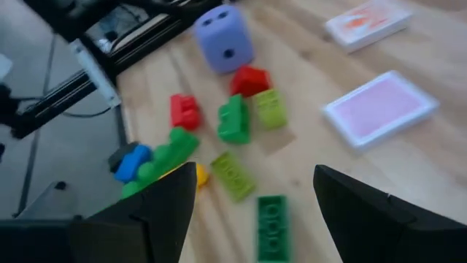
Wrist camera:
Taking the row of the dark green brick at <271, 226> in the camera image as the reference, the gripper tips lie above it.
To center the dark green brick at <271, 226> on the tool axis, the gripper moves 2.8cm to the right and 11.7cm down.
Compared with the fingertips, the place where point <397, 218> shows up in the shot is lower.
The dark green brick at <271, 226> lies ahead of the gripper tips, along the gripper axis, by 9.4cm.
